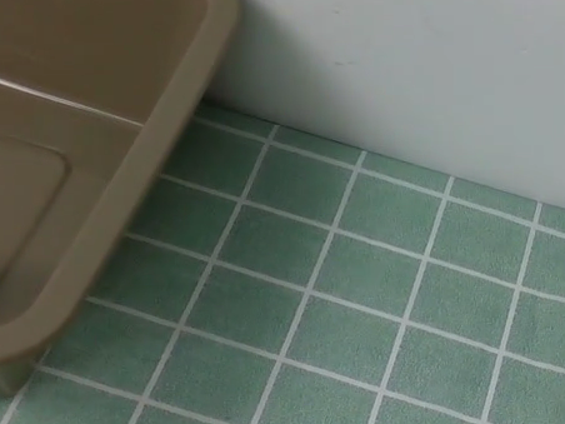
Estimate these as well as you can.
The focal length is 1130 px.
Q1. Give the 3D distance separating pixel (x=420, y=365) and the box seen at (x=144, y=141). (Unit: centimetres) Tell me briefly.
A1. Roughly 16.4 centimetres in a straight line.

Q2. How far away does the box seen at (x=144, y=141) sit from the point where this was shot? (Unit: centimetres) Tell me briefly.
A2. Close to 47.5 centimetres.

Q3. Pixel (x=271, y=146) or pixel (x=308, y=412), farther from camera? Tell me briefly.
A3. I think pixel (x=271, y=146).

Q4. Would you say pixel (x=420, y=365) is behind pixel (x=105, y=204), depth-wise, from the camera's view?
A4. Yes.

Q5. Report the depth value at pixel (x=263, y=210). (Unit: centimetres) Tell me briefly.
A5. Close to 57.4 centimetres.

Q6. Give me the depth of pixel (x=124, y=410). (Unit: centimetres) Tell me briefly.
A6. Estimated at 49.9 centimetres.

